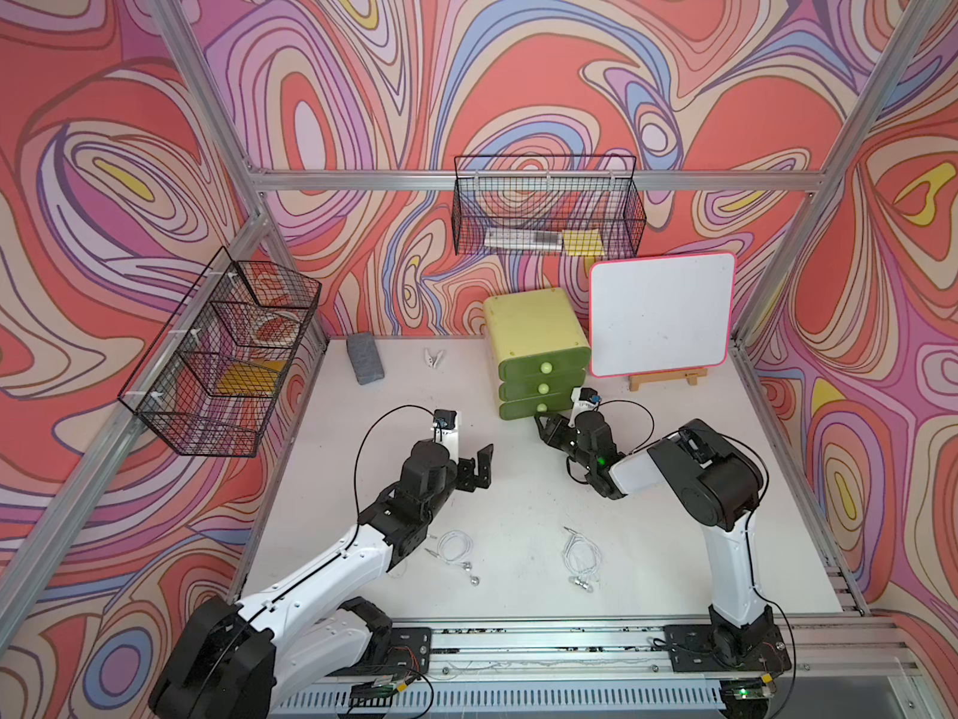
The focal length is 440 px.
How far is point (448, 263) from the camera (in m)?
1.088
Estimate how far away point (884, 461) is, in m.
0.786
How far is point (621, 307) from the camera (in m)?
1.000
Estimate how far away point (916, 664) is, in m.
0.740
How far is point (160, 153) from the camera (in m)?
0.699
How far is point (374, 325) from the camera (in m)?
1.229
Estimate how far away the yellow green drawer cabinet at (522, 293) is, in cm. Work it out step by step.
Edge pixels: (484, 299), (561, 287)
Physical size ≈ 17.4 cm
Size in the image = √((561 - 484)² + (299 - 287)²) = 78 px
Depth = focal length × physical size / size in the image = 440 × 17.4 / 78 = 98.2 cm
